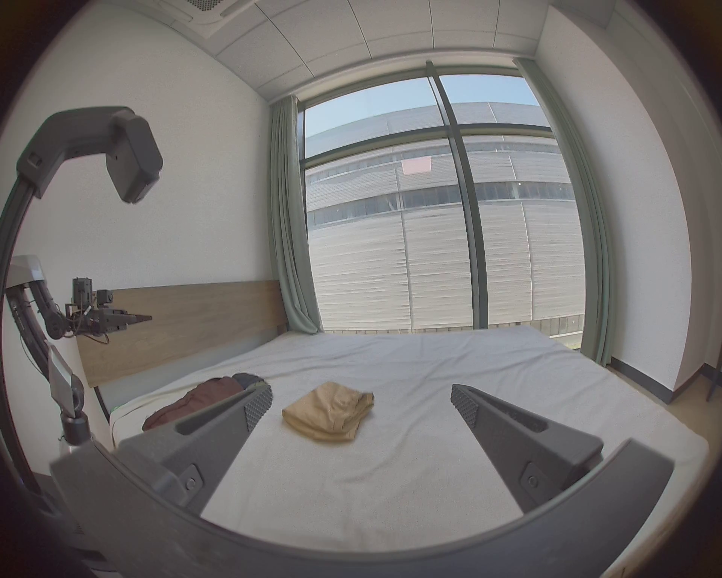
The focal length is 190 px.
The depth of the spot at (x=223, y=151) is 113.1cm.
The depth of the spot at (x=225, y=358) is 105.8cm.
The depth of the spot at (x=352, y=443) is 42.7cm.
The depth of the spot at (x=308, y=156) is 172.4cm.
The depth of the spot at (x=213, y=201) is 108.6cm.
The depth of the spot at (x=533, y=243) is 116.6cm.
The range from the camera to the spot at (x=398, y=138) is 143.1cm.
